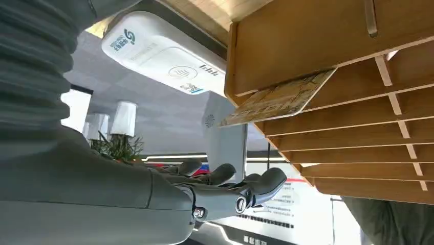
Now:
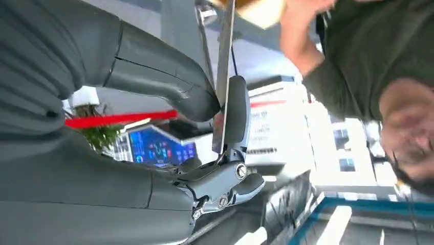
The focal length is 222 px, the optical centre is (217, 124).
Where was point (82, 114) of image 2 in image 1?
[115, 142]
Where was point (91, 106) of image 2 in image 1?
[125, 137]
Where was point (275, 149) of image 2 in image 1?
[291, 226]
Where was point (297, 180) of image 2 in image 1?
out of view
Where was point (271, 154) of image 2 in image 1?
[286, 228]
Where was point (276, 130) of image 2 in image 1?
[297, 206]
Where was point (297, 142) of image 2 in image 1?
[318, 225]
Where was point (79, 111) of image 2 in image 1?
[113, 138]
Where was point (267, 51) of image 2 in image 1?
hidden
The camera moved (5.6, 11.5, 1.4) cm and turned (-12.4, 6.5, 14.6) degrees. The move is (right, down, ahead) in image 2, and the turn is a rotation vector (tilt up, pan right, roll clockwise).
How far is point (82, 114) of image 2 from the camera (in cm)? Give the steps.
Same point in image 1: (115, 142)
Lens distortion: small
With the camera's turn undone = (115, 142) rotated by (12.4, -6.5, -14.6) degrees = (86, 124)
Shift in y = 124 - 114 = 10 px
Pixels from centre = 124 - 124 = 0 px
Depth = (focal length · move down - pixels from centre · move ahead) / shift = (222 · 11.5 - 0 · 1.4) / 10 = (2553 - 0) / 10 = 2553 / 10 = 255.3 cm
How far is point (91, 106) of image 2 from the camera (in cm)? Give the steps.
Same point in image 1: (125, 137)
Lens distortion: small
With the camera's turn undone = (125, 137) rotated by (12.4, -6.5, -14.6) degrees = (95, 116)
Shift in y = 116 - 106 = 10 px
Pixels from centre = 116 - 124 = -8 px
Depth = (focal length · move down - pixels from centre · move ahead) / shift = (222 · 11.5 - (-8) · 1.4) / 10 = (2553 - (-11.2)) / 10 = 2564.2 / 10 = 256.4 cm
